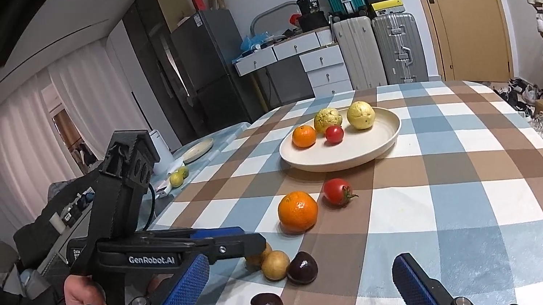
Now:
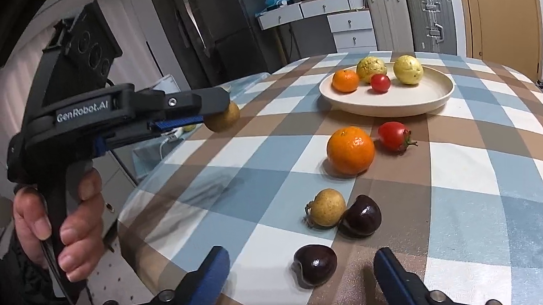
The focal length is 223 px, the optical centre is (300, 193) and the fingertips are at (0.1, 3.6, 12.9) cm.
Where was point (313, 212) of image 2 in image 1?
[264, 269]
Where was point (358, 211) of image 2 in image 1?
[296, 266]
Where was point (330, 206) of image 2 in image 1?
[274, 265]
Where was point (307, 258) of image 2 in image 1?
[260, 303]
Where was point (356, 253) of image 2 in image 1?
[300, 296]
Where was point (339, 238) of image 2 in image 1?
[288, 286]
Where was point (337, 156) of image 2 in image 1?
[283, 220]
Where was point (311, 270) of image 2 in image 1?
out of view
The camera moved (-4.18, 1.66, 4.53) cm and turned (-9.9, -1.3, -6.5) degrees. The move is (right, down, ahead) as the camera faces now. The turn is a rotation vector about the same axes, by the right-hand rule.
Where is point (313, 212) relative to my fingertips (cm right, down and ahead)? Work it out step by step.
Match in image 1: (264, 269)
Lens distortion: small
Without the rotation = (264, 269) rotated by (9.9, 1.3, 6.5) degrees = (265, 224)
Parallax in x = 265 - 313 = -48 px
Pixels from centre = 265 - 300 = -35 px
Depth = (focal length * move right - pixels from centre * move ahead) / parallax = (223 * (-4.18) - (-35) * 4.53) / (-48) = (-932.14 - (-158.55)) / (-48) = -773.59 / (-48) = 16.1 cm
Right of the camera = (x - centre x) * depth / focal length = (313 - 300) * 16.1 / 223 = 0.9 cm
Down from the camera = (y - centre y) * depth / focal length = (212 - 193) * 16.1 / 223 = 1.4 cm
From the fingertips = (right, down, depth) - fingertips = (0.9, 1.4, 16.1) - (0.1, 3.6, 12.9) = (0.8, -2.2, 3.2) cm
Would the fingertips close on that exact spot? no
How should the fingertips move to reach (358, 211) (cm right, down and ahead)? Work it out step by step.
Match in image 1: (296, 266)
Lens distortion: small
Without the rotation = (296, 266) rotated by (9.9, 1.3, 6.5) degrees = (295, 225)
Parallax in x = 295 - 358 = -63 px
Pixels from centre = 295 - 300 = -5 px
Depth = (focal length * move right - pixels from centre * move ahead) / parallax = (223 * (-4.18) - (-5) * 4.53) / (-63) = (-932.14 - (-22.65)) / (-63) = -909.49 / (-63) = 14.4 cm
Right of the camera: about 3.9 cm
Down from the camera: about 1.2 cm
From the fingertips = (right, down, depth) - fingertips = (3.9, 1.2, 14.4) - (0.1, 3.6, 12.9) = (3.8, -2.4, 1.5) cm
Would the fingertips close on that exact spot? no
